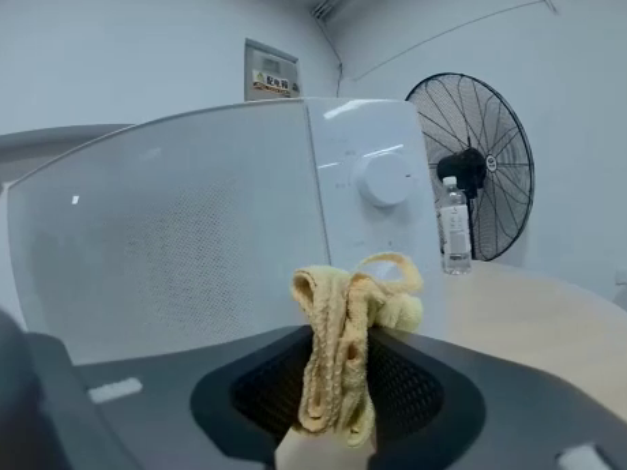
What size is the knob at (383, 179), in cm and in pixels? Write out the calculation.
Real size ≈ 3.7 cm
Edge pixels: (380, 154), (388, 207)
Size in the image = √((388 - 380)² + (207 - 154)²) = 54 px
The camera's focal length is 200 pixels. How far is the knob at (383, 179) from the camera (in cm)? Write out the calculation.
Distance = focal length × real size / size in the image = 200 × 3.7 / 54 = 13.7 cm
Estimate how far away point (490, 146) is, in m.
0.692
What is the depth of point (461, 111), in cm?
69.4
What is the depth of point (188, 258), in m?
0.118
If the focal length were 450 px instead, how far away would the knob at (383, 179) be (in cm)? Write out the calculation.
Distance = focal length × real size / size in the image = 450 × 3.7 / 54 = 30.8 cm
